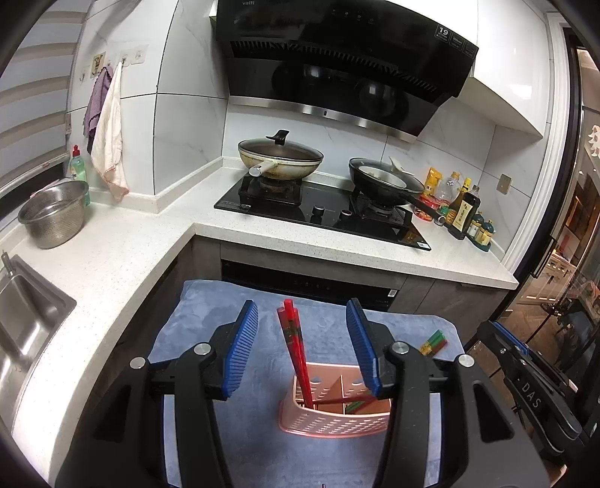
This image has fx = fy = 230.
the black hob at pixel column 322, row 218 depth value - 76 centimeters
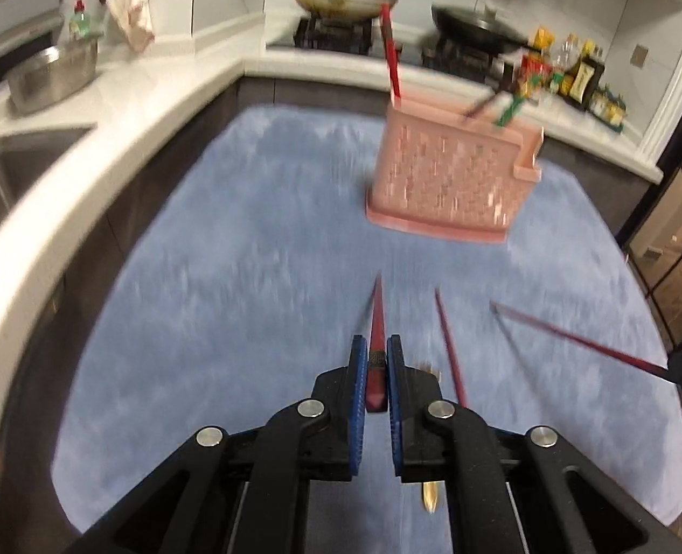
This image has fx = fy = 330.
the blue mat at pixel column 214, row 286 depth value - 30 centimeters
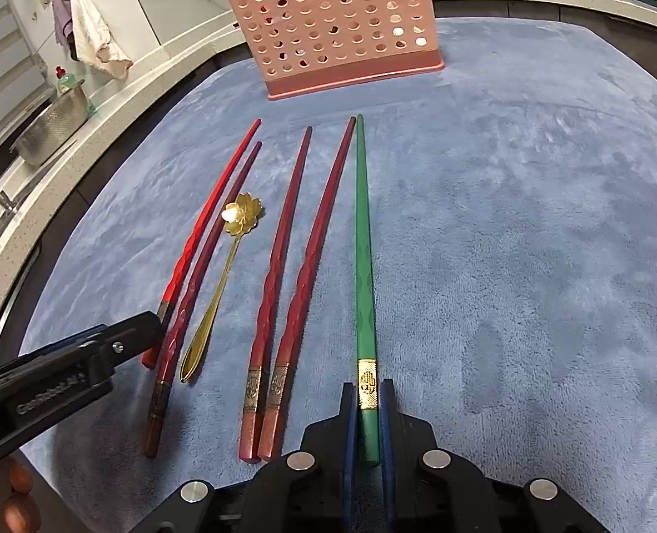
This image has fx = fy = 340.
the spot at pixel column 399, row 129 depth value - 23 centimeters
